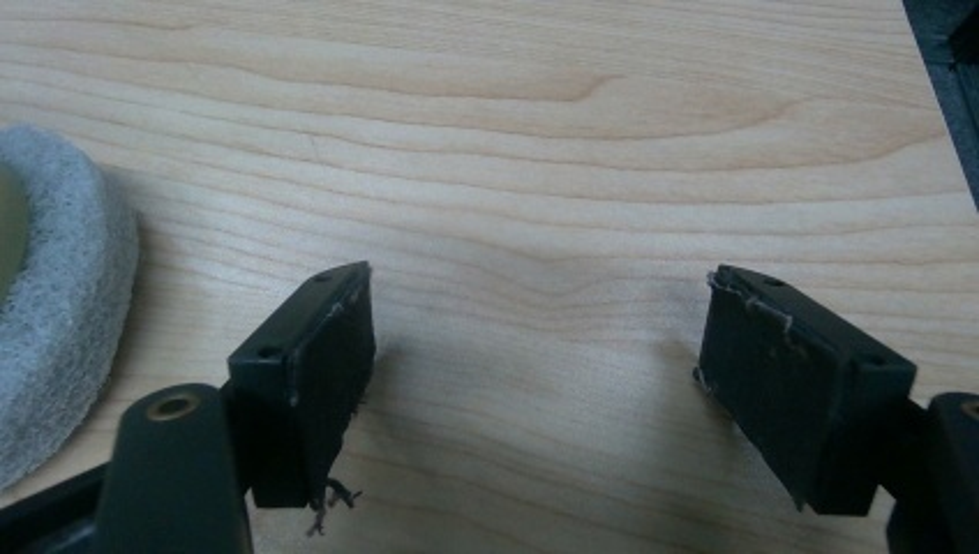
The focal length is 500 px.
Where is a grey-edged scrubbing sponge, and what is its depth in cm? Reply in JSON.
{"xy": [65, 303], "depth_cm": 10.4}
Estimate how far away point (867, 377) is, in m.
0.06
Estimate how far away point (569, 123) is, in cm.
15.1
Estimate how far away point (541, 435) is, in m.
0.12
